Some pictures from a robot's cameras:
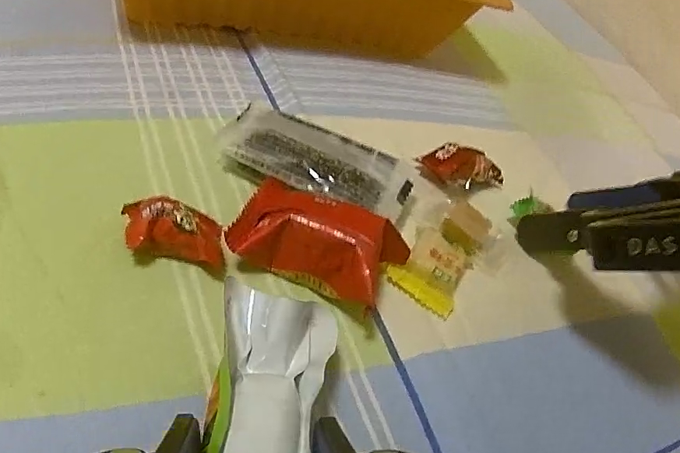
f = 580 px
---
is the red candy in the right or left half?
left
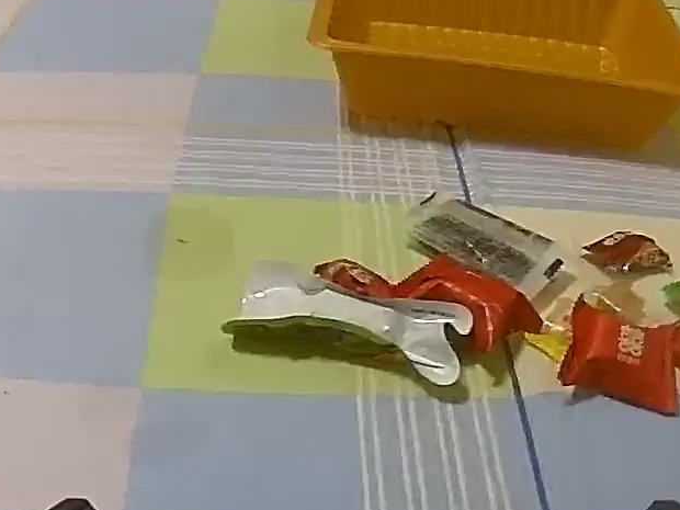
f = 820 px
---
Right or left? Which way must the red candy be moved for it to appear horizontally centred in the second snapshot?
left
